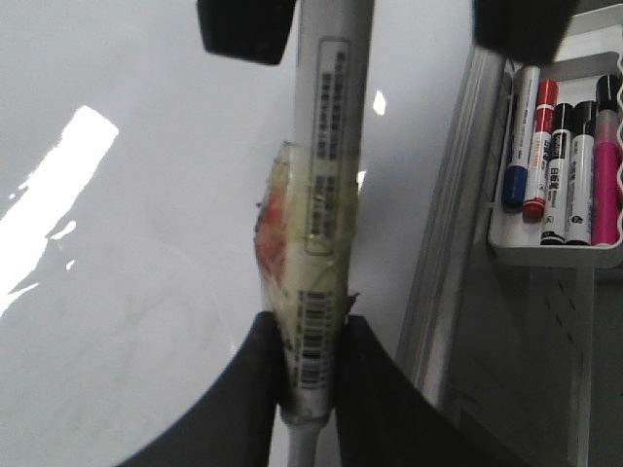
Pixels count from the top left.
<question>How far is the white tray at (544, 255) from me, looking through this camera? Use millimeters. Leave out the unit.</question>
<answer>343</answer>
<question>If you measured straight from the white tray at (544, 255) to the surface at (27, 67) with a ruler, what would you get? Use millimeters. Leave out the unit.</question>
<answer>328</answer>
<question>As seen in the photo, which lies farther from the camera: the pen at (325, 147) or the surface at (523, 256)?</question>
<answer>surface at (523, 256)</answer>
<question>Can you measure the surface at (523, 256) to the pen at (325, 147)? Use millimeters. Leave out the unit.</question>
<answer>307</answer>
